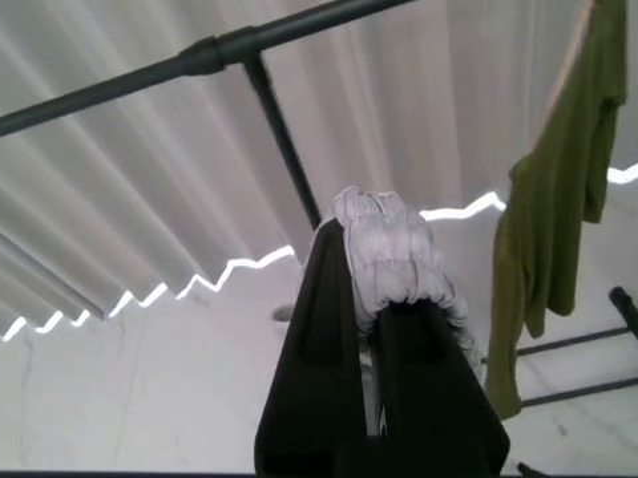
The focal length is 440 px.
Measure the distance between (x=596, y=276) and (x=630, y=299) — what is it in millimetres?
119

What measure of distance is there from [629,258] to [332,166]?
98.8 centimetres

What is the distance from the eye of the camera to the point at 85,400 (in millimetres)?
1561

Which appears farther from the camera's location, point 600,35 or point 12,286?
point 12,286

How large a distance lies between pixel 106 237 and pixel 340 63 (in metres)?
1.022

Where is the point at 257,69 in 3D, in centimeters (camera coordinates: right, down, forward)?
(-6.6, -18.3, 46.4)

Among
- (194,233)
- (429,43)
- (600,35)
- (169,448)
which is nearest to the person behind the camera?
(600,35)

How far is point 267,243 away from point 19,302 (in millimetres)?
1069

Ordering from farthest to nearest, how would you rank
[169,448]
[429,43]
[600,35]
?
[169,448], [429,43], [600,35]

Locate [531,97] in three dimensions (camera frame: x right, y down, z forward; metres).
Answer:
(0.646, -0.431, 1.307)

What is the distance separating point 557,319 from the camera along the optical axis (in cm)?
127.7

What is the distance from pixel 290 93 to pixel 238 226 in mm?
574

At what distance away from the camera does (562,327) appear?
1.267m

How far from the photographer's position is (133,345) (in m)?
1.663

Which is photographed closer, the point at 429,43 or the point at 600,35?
the point at 600,35

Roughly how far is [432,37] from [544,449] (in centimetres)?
111.9

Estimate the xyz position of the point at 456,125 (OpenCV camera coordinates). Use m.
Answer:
(0.441, -0.363, 1.381)

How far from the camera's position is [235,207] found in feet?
5.092

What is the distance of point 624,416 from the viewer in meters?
1.087

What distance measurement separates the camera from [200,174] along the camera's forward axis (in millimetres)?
1422

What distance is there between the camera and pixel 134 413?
1480 millimetres

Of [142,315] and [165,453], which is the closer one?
[165,453]

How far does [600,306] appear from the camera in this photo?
128.3 centimetres
